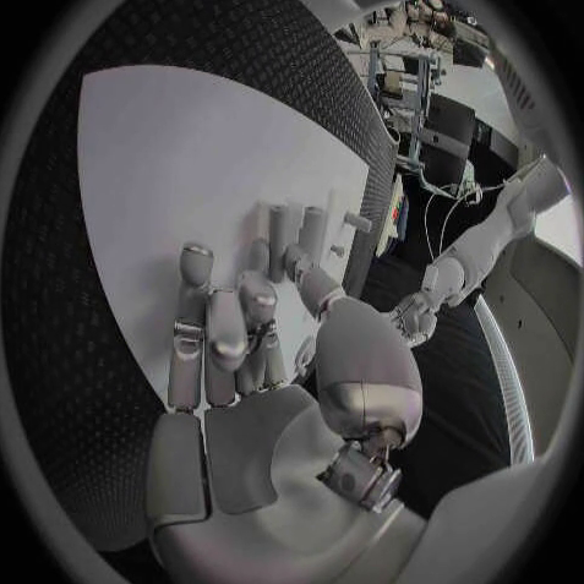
<question>Distance from pixel x=418, y=196 to pixel x=333, y=130 (centimeters)?</question>
<answer>243.1</answer>
<question>Which is the far one, pixel x=232, y=113 or pixel x=414, y=261?</question>
<answer>pixel x=414, y=261</answer>
<question>Could you check which is nearer to the camera, pixel x=333, y=130 or pixel x=211, y=195?</question>
<answer>pixel x=211, y=195</answer>
<question>Estimate the distance that separates pixel x=414, y=261 and pixel x=160, y=409. [centimeters]</question>
<answer>239.7</answer>
<question>Where along the depth axis is pixel x=160, y=409, counting from the camera (centimeters)?</question>
<answer>10.6</answer>
<question>From pixel x=232, y=113, how far is pixel x=303, y=176 (centimeters)?</question>
<answer>8.6</answer>
